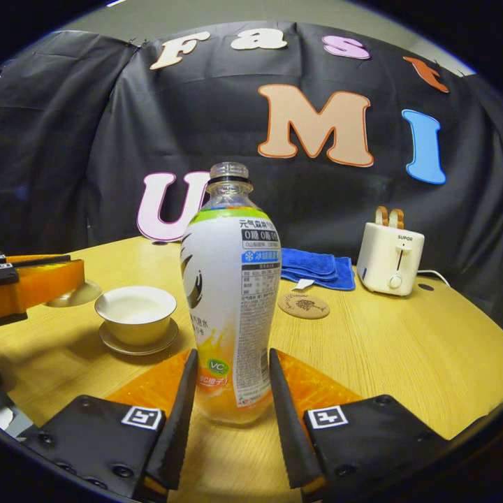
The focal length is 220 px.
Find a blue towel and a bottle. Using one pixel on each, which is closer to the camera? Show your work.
Blue towel: pixel (343, 283), depth ≈ 47.5 cm
Bottle: pixel (231, 253), depth ≈ 9.6 cm
Depths: 9.6 < 47.5
Answer: bottle
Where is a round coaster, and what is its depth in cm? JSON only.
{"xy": [300, 304], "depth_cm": 37.6}
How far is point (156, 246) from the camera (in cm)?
71.9
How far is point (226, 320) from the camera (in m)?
0.102
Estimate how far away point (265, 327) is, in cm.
11.3
